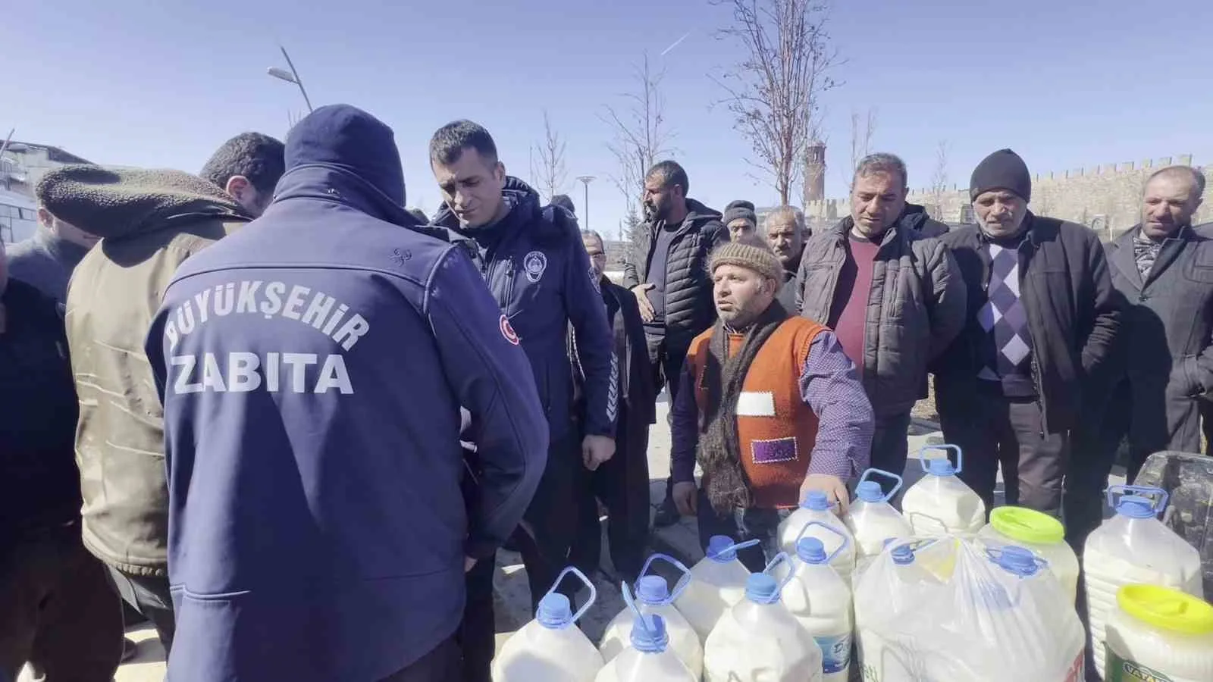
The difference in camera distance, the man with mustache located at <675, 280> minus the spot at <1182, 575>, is 1.8 m.
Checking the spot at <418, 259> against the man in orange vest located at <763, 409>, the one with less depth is the spot at <418, 259>.
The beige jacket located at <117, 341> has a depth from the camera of 1.4 m.
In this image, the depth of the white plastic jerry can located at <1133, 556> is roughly 1.2 m.
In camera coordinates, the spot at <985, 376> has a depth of 2.4 m.
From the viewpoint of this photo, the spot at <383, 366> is 1.1 m away.
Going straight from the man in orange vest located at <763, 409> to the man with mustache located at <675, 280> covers 1.3 m.
